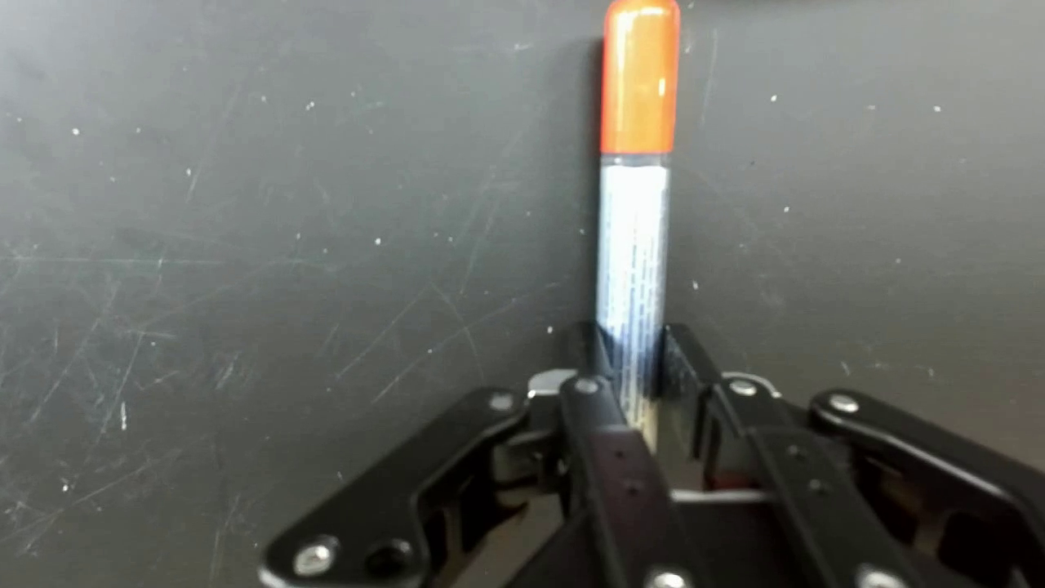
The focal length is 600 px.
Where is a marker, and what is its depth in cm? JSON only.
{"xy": [640, 50], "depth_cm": 14.5}
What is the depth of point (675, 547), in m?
0.075
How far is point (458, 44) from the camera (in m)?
0.159
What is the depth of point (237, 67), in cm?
15.7
